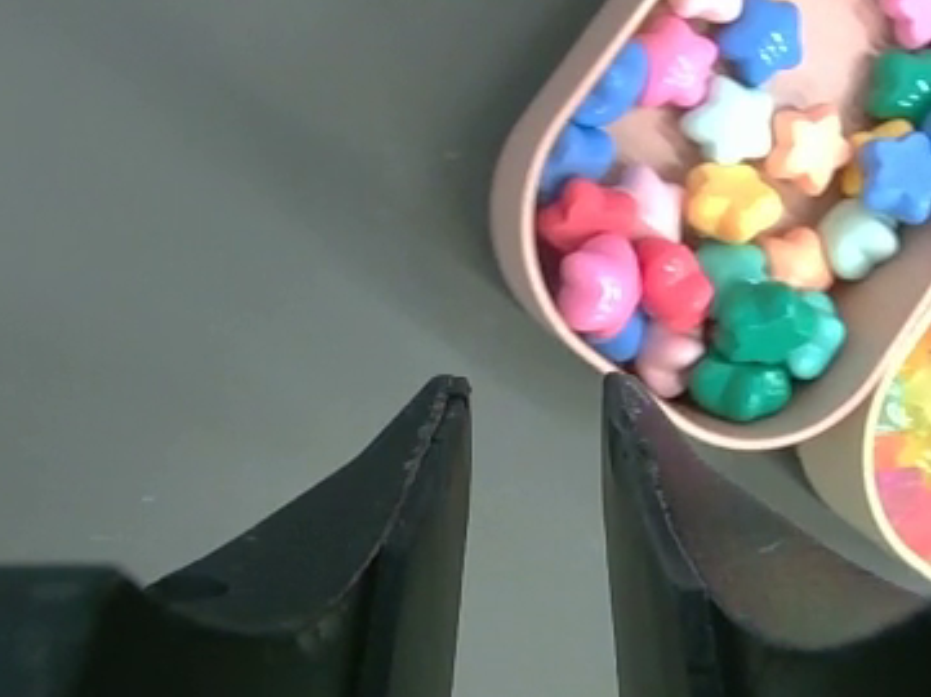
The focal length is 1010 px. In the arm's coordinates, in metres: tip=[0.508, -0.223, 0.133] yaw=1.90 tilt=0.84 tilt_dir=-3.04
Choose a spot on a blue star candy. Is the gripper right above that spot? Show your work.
Blue star candy: at (762, 40)
Going straight down, the gripper lands at: (436, 324)
Gap right in the image ~ 0.081 m
Gap up in the image ~ 0.071 m
Image right, in the arm's axes = (cos(yaw), sin(yaw)) = (cos(1.90), sin(1.90)) = (-0.323, 0.946)
Image up, in the arm's axes = (-sin(yaw), cos(yaw)) = (-0.946, -0.323)
Move = gap right * image right + gap up * image up = 0.081 * (-0.323, 0.946) + 0.071 * (-0.946, -0.323) = (-0.093, 0.054) m
Goal = tip + move = (0.508, -0.223) + (-0.093, 0.054) = (0.415, -0.169) m
Length of the move = sqrt((-0.093)**2 + 0.054**2) = 0.108 m
Lined up (within 0.02 m)? 0.108 >= 0.02, so no
